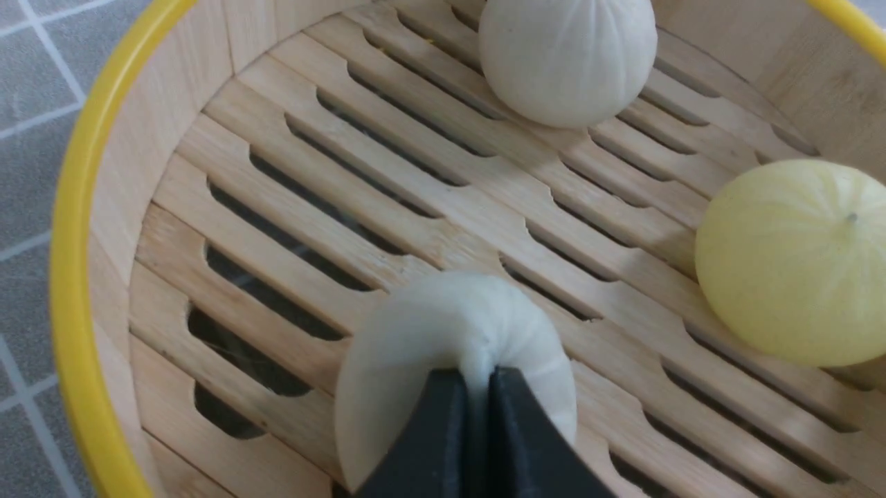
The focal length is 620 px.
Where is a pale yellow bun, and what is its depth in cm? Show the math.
Position in the image: (796, 260)
Edge pixels: (790, 159), (790, 361)
Size in the image = 361 - 159 = 202 px
Physical size ≈ 5.6 cm
Distance from the camera = focal length × physical size / size in the image = 620 × 5.6 / 202 = 17.2 cm
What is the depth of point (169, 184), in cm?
17.1
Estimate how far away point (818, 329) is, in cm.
16.0
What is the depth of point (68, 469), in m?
0.14
